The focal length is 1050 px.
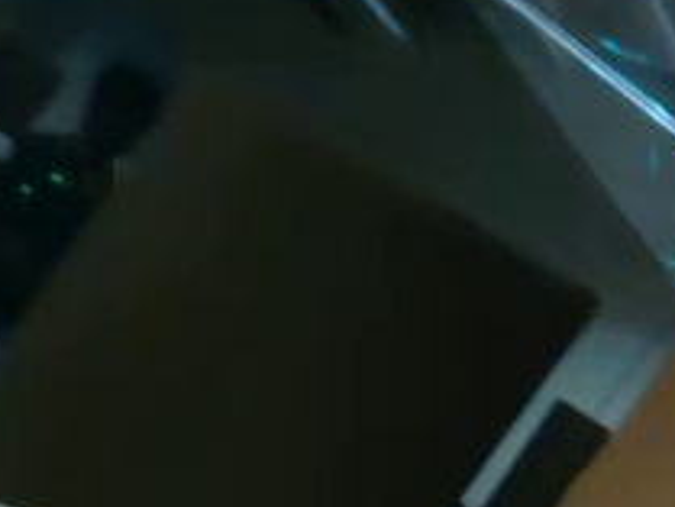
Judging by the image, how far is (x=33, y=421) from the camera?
0.706 metres

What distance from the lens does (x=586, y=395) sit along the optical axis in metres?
1.118

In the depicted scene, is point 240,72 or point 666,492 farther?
point 666,492

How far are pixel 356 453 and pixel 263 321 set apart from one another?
189 millimetres

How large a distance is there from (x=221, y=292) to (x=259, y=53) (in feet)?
0.574

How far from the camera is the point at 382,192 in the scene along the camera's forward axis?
0.874m

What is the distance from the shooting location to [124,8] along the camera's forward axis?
26.51 inches

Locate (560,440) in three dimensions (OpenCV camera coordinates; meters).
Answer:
(0.224, 0.190, 1.049)

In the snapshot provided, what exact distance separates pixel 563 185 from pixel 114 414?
0.502 meters

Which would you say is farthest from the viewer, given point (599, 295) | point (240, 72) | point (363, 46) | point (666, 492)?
point (599, 295)

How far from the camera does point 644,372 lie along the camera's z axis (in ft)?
3.943

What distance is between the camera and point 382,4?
820mm

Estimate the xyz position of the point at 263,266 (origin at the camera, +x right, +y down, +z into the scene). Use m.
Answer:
(-0.057, 0.011, 0.812)

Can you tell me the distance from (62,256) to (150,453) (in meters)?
0.180

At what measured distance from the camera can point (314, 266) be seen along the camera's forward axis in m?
0.848

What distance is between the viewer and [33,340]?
69.2 cm

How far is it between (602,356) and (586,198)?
0.610 ft

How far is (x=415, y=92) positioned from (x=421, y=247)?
13.6 centimetres

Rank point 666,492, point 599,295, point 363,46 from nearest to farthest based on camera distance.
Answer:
point 363,46, point 666,492, point 599,295

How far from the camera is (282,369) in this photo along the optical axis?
2.800 ft

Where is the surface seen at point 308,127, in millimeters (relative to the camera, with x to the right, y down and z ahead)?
(-22, -92, 804)

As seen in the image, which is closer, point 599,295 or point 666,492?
point 666,492
